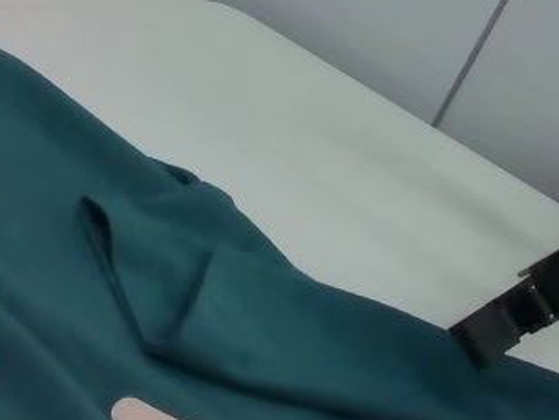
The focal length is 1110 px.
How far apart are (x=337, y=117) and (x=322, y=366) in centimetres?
33.1

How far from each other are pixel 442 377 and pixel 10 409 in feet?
0.624

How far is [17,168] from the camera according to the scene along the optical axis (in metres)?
0.463

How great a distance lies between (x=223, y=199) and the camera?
19.37 inches

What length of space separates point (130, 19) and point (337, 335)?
0.344 meters

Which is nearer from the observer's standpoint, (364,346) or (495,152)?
(364,346)

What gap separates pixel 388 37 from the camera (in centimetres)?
85.3

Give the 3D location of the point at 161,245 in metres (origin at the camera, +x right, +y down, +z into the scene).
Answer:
(-0.048, 0.015, 0.457)

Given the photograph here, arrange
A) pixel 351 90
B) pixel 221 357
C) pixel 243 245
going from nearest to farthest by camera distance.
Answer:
pixel 221 357
pixel 243 245
pixel 351 90

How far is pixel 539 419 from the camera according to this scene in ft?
1.493

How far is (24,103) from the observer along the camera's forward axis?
512mm

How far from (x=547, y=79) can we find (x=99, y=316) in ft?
1.672

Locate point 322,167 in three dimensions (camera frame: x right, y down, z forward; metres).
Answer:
(0.025, -0.025, 0.642)

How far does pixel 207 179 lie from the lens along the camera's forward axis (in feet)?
1.804

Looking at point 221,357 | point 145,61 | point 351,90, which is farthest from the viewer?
point 351,90

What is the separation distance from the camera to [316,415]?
405 millimetres

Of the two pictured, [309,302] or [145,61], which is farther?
[145,61]

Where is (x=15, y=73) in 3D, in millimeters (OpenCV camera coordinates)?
(-124, -64, 523)

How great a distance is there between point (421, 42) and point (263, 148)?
0.265 meters

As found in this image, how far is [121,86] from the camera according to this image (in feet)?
1.992

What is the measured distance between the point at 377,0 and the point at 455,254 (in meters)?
0.301

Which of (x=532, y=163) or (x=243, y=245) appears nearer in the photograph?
(x=243, y=245)

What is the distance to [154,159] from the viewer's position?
1.701 feet
